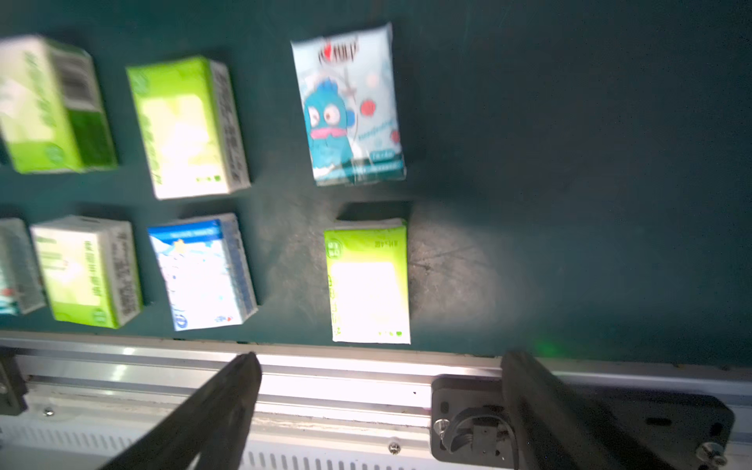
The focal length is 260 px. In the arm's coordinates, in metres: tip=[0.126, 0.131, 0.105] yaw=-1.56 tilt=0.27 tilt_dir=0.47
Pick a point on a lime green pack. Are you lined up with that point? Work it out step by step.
Lime green pack: at (368, 284)
Spot straight below the gripper: (391, 284)
Offset right in the image ≈ -0.015 m
Offset up in the image ≈ 0.000 m
Image right, in the arm's axes = (cos(yaw), sin(yaw)) = (cos(-1.56), sin(-1.56)) = (0.011, -1.000)
Image up, in the arm's axes = (-sin(yaw), cos(yaw)) = (1.000, 0.011)
Move = offset right · image right + offset up · image up = -0.015 · (0.011, -1.000) + 0.000 · (1.000, 0.011) = (0.000, 0.015) m
New position = tip + move = (0.126, 0.131) + (0.000, 0.015) = (0.126, 0.146) m
Distance to move = √(0.000² + 0.015²) = 0.015 m
Lined up (within 0.02 m)? 0.015 < 0.02, so yes
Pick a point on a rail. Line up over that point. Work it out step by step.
Rail: at (325, 378)
Spot straight below the gripper: (391, 284)
Offset right in the image ≈ -0.055 m
Offset up in the image ≈ -0.093 m
Image right, in the arm's axes = (cos(yaw), sin(yaw)) = (cos(-1.56), sin(-1.56)) = (0.011, -1.000)
Image up, in the arm's axes = (-sin(yaw), cos(yaw)) = (1.000, 0.011)
Move = offset right · image right + offset up · image up = -0.055 · (0.011, -1.000) + (-0.093) · (1.000, 0.011) = (-0.094, 0.054) m
New position = tip + move = (0.126, 0.131) + (-0.094, 0.054) = (0.032, 0.185) m
Distance to move = √((-0.094)² + 0.054²) = 0.108 m
Lined up already (within 0.02 m)? 0.108 ≥ 0.02, so no
